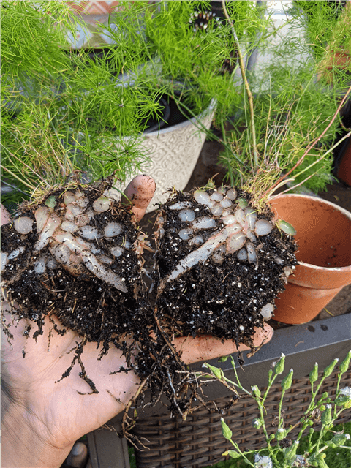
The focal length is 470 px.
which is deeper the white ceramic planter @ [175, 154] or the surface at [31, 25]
The white ceramic planter @ [175, 154]
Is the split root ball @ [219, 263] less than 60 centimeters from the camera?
Yes
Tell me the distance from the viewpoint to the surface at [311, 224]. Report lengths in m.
About 0.419 meters
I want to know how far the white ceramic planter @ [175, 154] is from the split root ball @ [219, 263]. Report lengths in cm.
About 16.0 centimeters
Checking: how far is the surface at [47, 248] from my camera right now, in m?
About 0.327 meters
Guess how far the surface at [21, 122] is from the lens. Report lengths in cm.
About 35.6 centimeters
